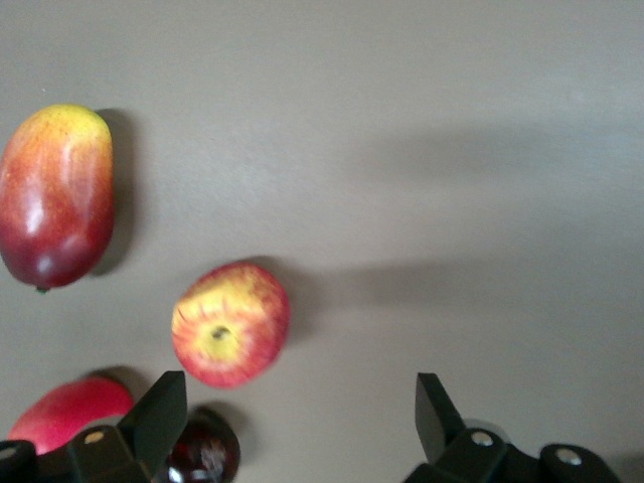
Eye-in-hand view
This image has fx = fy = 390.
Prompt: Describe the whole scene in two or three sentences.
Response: Several pieces of fruit rest on a plain grey surface, mostly on the left side of the view. They include a large oblong red and yellow fruit, a round red and yellow apple, a pinkish-red fruit and a dark, shiny one. Two black gripper fingers reach in from the bottom edge, partly covering the lower fruits.

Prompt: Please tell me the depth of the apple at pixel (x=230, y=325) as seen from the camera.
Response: 22.6 cm

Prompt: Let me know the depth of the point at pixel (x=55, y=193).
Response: 22.9 cm

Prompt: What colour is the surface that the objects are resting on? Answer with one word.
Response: Grey

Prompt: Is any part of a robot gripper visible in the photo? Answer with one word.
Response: Yes

